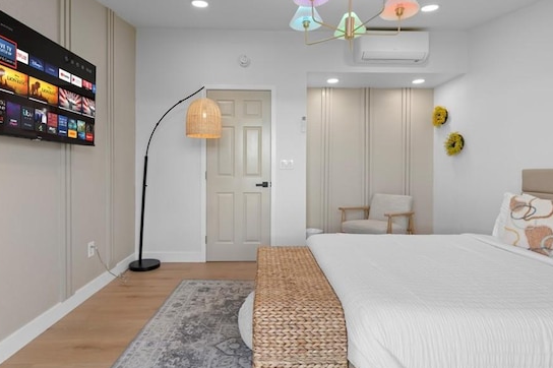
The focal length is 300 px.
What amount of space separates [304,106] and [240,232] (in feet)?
5.57

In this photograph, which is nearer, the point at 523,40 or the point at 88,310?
the point at 88,310

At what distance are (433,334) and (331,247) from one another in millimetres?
965

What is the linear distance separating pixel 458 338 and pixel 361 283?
40cm

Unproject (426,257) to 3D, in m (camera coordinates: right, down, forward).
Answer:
(0.91, 0.45, 1.91)

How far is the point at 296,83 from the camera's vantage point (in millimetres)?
3598

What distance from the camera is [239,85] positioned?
3.57 meters

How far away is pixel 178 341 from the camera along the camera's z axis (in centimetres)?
196

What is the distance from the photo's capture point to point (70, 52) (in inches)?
87.2

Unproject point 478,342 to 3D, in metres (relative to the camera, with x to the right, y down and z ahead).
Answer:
(0.73, 0.57, 1.16)

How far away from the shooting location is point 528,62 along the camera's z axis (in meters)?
2.88

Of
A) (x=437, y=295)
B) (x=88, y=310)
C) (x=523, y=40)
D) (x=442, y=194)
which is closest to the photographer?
(x=437, y=295)

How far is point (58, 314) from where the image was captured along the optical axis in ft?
7.31

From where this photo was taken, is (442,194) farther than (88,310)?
Yes

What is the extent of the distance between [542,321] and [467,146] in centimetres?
290

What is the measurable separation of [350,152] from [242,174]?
156 cm

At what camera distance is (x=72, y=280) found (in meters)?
2.42

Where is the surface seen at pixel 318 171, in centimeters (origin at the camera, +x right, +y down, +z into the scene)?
(57, -18, 421)

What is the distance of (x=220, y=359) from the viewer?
5.85 feet

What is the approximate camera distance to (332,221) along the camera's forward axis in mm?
4238

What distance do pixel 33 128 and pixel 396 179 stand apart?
4.02m

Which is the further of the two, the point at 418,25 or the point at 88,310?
the point at 418,25

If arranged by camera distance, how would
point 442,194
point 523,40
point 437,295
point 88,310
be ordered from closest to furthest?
1. point 437,295
2. point 88,310
3. point 523,40
4. point 442,194
